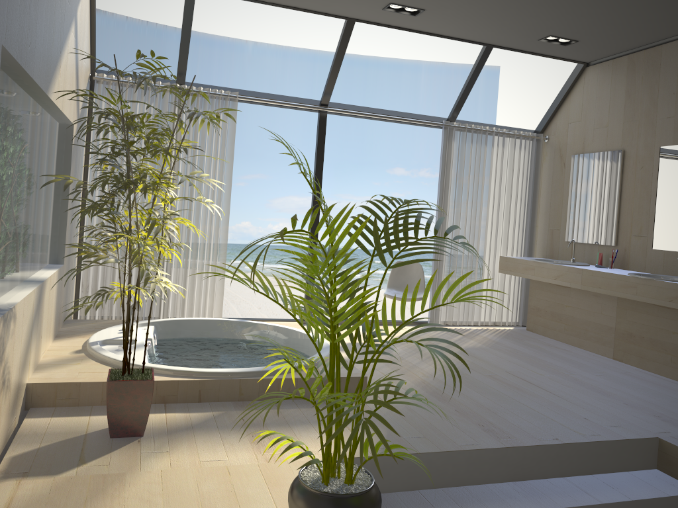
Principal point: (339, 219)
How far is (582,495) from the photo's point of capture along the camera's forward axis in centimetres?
278

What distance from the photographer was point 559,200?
606 centimetres

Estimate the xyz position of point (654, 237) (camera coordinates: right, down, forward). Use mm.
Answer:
(2647, 159, 4917)

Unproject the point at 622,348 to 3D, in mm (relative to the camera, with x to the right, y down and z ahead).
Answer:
(2408, 1108, 4987)

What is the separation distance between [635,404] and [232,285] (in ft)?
42.1

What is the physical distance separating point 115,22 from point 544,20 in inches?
481

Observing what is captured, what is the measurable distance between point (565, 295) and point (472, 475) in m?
3.31

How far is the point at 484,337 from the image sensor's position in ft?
18.6

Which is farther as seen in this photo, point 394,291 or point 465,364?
point 394,291

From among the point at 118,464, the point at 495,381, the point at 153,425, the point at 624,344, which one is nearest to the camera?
the point at 118,464

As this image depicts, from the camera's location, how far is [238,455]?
254cm

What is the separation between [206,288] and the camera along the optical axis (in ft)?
17.1

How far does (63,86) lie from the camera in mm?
3418

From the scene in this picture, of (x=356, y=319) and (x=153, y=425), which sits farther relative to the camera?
(x=153, y=425)

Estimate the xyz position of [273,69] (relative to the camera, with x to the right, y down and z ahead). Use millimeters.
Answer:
(-1775, -4021, 15791)

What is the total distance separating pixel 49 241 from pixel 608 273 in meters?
4.09

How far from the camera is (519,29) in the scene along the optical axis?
16.3 feet

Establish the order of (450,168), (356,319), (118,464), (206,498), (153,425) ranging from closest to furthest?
(356,319) < (206,498) < (118,464) < (153,425) < (450,168)

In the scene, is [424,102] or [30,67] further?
[424,102]

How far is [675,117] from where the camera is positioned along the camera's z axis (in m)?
4.80

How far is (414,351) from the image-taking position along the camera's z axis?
4.81 m

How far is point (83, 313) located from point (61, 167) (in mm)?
1500

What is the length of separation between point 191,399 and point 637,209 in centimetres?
405
